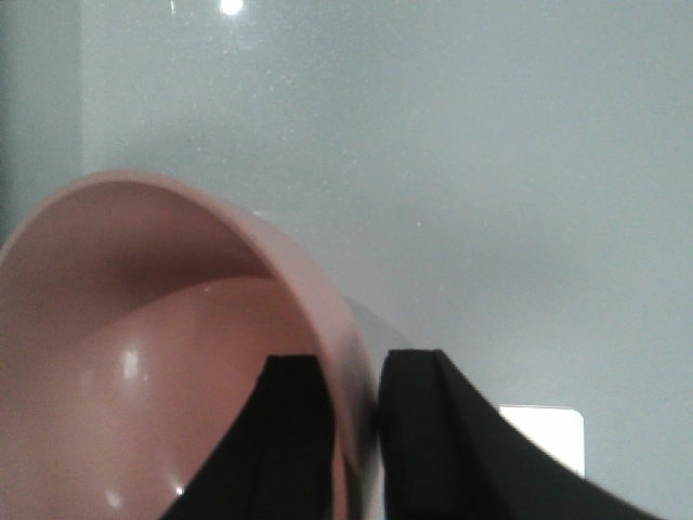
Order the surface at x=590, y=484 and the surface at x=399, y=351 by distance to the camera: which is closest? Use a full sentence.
Of the surface at x=590, y=484 and the surface at x=399, y=351, the lower depth value goes to the surface at x=590, y=484.

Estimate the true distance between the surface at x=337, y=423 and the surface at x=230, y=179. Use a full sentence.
The vector from the surface at x=337, y=423 to the surface at x=230, y=179 has a length of 5.0 inches.

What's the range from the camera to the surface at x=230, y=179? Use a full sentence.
The camera sees the surface at x=230, y=179 at a depth of 7.7 inches.

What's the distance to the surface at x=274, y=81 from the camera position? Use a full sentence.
The camera is separated from the surface at x=274, y=81 by 7.7 inches.

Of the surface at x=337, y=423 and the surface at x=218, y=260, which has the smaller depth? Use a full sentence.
The nearer to the camera, of the surface at x=337, y=423 and the surface at x=218, y=260, is the surface at x=337, y=423.

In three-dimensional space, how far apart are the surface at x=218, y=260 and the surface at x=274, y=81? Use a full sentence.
The distance from the surface at x=218, y=260 to the surface at x=274, y=81 is 2.9 inches.

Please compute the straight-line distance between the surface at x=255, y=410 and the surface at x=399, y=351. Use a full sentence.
Between the surface at x=255, y=410 and the surface at x=399, y=351, the distance is 1.3 inches.

